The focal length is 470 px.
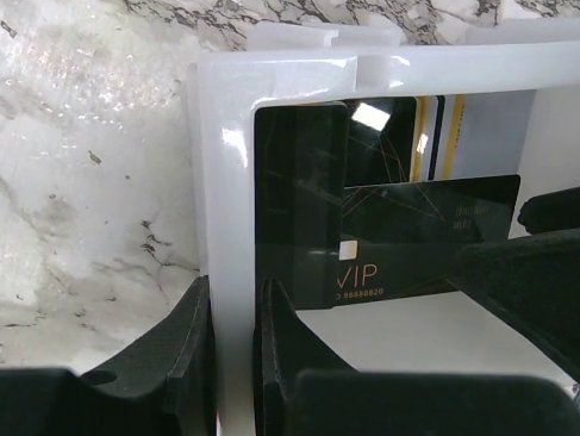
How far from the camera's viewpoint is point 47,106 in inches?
6.78

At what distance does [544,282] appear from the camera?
0.127 m

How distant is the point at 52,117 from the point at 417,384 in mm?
179

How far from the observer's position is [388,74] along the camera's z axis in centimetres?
10.0

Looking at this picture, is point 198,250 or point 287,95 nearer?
point 287,95

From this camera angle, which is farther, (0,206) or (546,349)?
(0,206)

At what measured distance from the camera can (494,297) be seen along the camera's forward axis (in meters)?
0.136

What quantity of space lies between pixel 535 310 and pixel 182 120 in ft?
0.462

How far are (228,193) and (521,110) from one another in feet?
0.528

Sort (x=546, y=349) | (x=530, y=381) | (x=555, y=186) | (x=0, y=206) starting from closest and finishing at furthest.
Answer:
(x=530, y=381)
(x=546, y=349)
(x=0, y=206)
(x=555, y=186)

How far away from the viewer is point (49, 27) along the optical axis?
16.8 cm

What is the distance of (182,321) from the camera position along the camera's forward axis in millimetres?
103

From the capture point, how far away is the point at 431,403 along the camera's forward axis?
0.032 metres

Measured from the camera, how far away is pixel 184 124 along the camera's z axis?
0.621 feet

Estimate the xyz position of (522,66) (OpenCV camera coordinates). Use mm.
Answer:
(53, -34, 109)

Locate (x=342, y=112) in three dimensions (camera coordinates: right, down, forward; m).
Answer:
(0.018, -0.037, 0.167)

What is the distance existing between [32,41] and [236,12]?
7.8 centimetres

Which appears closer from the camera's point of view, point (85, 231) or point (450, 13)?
point (85, 231)

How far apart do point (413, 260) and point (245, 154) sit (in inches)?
4.93

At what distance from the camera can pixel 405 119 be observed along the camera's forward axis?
0.586 ft

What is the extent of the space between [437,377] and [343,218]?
0.497 ft

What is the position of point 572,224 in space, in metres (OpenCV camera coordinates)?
(0.110, 0.003, 0.188)

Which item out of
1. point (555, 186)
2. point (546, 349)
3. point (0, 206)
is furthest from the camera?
point (555, 186)
